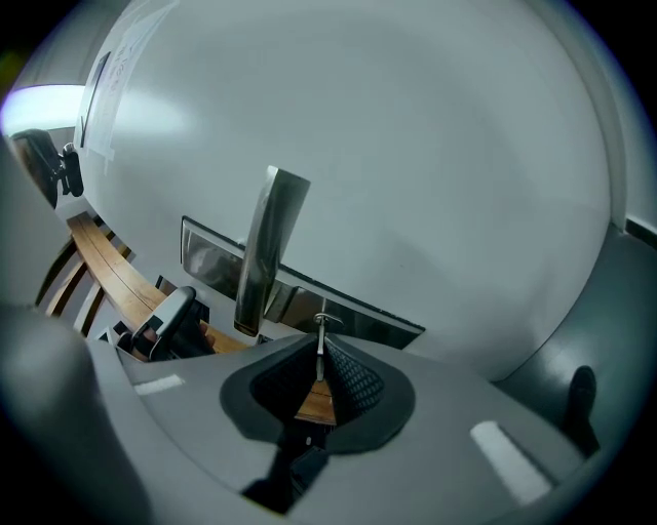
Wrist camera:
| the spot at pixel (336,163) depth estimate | 11 cm |
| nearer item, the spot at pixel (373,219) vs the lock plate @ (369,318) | The spot at pixel (373,219) |
